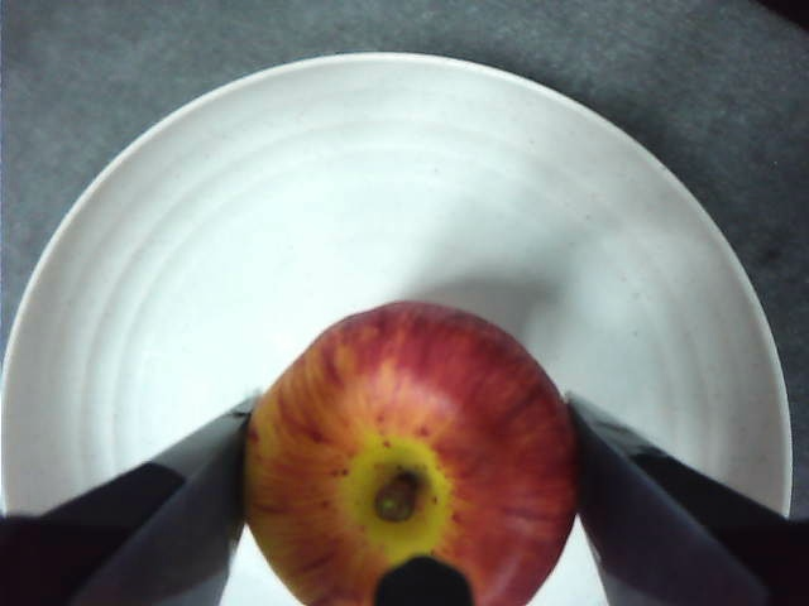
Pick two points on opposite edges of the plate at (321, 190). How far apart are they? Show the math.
Real size ≈ 18.0 cm
Opposite edges: (29, 282), (748, 282)
Size in the image = 748 - 29 = 719 px
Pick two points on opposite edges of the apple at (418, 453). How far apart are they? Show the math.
Real size ≈ 6.1 cm
Opposite edges: (245, 453), (575, 453)
Size in the image = 575 - 245 = 330 px
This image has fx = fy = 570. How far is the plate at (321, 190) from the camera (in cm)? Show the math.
Depth = focal length * real size / size in the image = 570 * 18.0 / 719 = 14.3 cm
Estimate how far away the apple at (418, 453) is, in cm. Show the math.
Depth = focal length * real size / size in the image = 570 * 6.1 / 330 = 10.5 cm
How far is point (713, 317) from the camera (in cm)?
14.2
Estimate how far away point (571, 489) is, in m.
0.10
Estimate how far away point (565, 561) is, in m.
0.16
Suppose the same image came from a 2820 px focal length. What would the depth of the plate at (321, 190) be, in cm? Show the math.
Depth = focal length * real size / size in the image = 2820 * 18.0 / 719 = 70.6 cm
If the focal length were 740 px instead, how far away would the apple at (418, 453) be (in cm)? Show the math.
Depth = focal length * real size / size in the image = 740 * 6.1 / 330 = 13.7 cm
